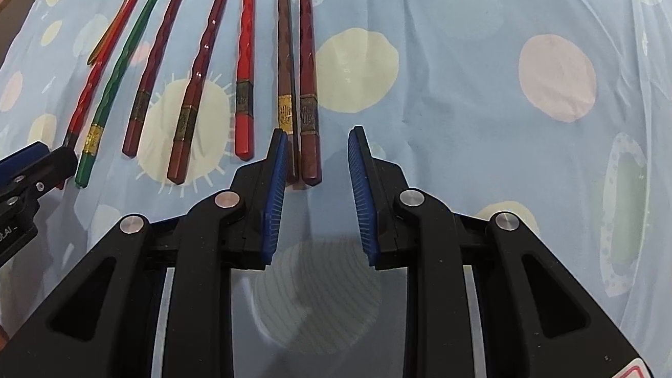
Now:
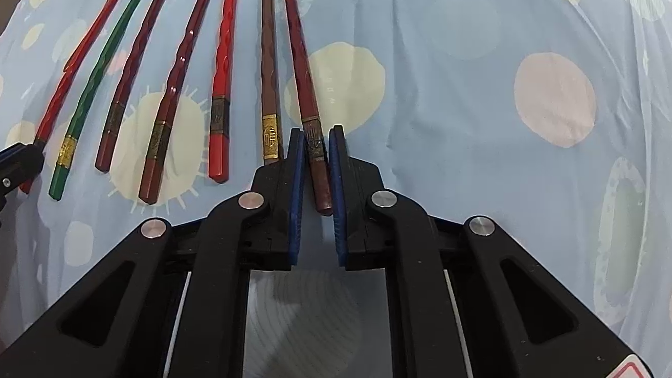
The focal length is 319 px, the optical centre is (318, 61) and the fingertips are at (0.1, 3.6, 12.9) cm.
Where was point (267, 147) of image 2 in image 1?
[283, 124]
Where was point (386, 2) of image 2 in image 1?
out of view
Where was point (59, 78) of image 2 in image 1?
[86, 70]
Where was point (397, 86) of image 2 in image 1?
[409, 66]
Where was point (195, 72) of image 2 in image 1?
[219, 58]
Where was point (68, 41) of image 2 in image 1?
[88, 36]
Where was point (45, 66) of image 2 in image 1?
[66, 60]
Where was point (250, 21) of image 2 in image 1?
[267, 10]
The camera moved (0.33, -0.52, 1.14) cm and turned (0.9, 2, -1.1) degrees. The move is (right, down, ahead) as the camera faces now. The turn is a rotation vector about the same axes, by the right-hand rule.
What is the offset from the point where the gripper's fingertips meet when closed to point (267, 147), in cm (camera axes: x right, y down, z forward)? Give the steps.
Match in image 1: (283, 124)
Lens distortion: small
Without the rotation = (283, 124) rotated by (-0.9, -2, 1.1) degrees = (270, 129)
Parallax in y = 129 - 147 = -18 px
Pixels from centre = 129 - 61 = 68 px
Depth = (focal length × move down - pixels from centre × move ahead) / parallax = (319 × (-0.52) - 68 × 1.14) / (-18) = (-165.88 - 77.52) / (-18) = -243.4 / (-18) = 13.5 cm
Right of the camera ≈ -2.3 cm
Down from the camera ≈ 3.8 cm
Offset = (right, down, depth) - fingertips = (-2.3, 3.8, 13.5) - (0.1, 3.6, 12.9) = (-2.4, 0.2, 0.6) cm
If I closed now, would that point be between the fingertips? maybe
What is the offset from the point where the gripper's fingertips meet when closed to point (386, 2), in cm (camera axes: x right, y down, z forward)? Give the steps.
Match in image 1: out of view, so can't triangulate
Depth ≈ 16.5 cm
Right of the camera ≈ 3.6 cm
Down from the camera ≈ -3.2 cm
Offset = (right, down, depth) - fingertips = (3.6, -3.2, 16.5) - (0.1, 3.6, 12.9) = (3.5, -6.8, 3.6) cm
If I closed now, would that point be between the fingertips? no
